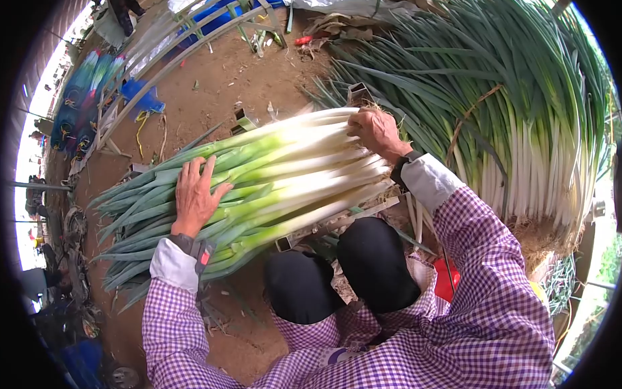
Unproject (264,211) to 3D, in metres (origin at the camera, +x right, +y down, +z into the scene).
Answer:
(-0.096, 0.034, 0.413)

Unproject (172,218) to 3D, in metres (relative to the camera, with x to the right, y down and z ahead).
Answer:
(-0.312, 0.058, 0.386)

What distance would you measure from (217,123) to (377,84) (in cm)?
75.3

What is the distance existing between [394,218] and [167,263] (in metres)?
0.767

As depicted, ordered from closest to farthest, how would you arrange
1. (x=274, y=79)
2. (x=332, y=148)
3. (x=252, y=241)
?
(x=252, y=241) < (x=332, y=148) < (x=274, y=79)

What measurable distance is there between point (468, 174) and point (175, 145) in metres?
1.392

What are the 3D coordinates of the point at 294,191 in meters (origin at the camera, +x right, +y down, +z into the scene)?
(-0.032, -0.006, 0.411)

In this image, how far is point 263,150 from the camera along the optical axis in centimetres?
43.1

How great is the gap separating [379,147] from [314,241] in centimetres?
49.4

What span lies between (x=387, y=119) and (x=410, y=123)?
30.8cm

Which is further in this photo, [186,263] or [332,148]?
[332,148]

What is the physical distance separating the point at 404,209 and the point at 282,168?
53.4cm

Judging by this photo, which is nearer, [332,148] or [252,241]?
[252,241]

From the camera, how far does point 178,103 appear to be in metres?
0.947

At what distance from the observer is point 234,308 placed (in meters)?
0.841

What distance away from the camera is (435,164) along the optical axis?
29.4 centimetres

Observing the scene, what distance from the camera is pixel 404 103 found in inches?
26.60

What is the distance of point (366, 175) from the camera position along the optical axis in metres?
0.432

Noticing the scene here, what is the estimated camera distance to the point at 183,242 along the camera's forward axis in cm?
30.7

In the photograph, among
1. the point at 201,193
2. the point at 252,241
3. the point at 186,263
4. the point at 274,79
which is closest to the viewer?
the point at 186,263

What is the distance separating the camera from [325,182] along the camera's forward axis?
1.361 ft

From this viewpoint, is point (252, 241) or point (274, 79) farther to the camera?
point (274, 79)

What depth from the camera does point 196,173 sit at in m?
0.366
